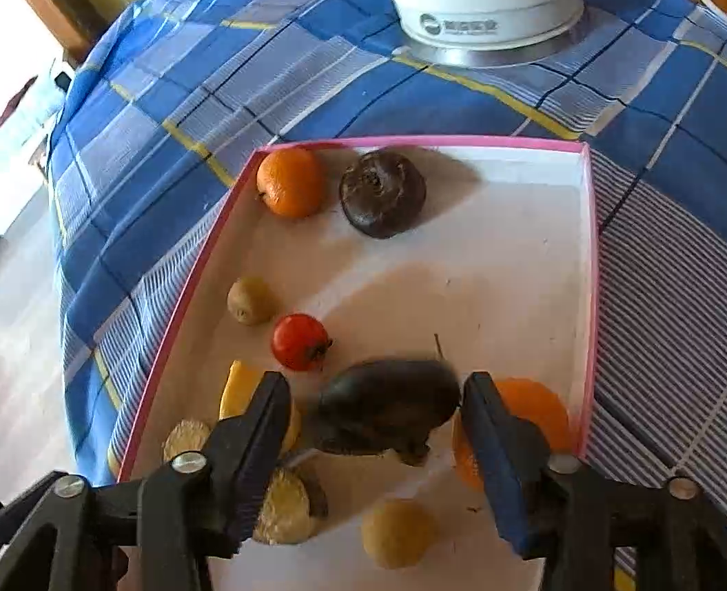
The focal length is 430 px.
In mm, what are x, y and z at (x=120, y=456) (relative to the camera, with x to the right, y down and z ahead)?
(-129, 87, 188)

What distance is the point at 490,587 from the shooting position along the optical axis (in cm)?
12.9

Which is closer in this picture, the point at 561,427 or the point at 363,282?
the point at 561,427

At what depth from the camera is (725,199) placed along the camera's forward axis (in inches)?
6.19

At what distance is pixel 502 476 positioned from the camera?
8.1cm

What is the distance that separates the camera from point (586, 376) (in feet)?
0.418

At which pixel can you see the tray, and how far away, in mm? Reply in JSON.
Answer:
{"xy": [590, 269], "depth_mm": 144}

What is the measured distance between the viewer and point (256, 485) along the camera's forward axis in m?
0.080

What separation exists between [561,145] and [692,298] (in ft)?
0.309

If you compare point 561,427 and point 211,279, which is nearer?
point 561,427

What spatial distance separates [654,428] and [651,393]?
0.049 feet

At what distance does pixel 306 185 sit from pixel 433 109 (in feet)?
0.324

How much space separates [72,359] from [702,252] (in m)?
0.392

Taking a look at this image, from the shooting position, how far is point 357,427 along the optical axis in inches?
4.13

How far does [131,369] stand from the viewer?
0.235m

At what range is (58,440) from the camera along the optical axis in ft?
3.513

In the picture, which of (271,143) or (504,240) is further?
(271,143)

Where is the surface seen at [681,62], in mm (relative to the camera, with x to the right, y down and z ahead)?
(223, -159, 200)
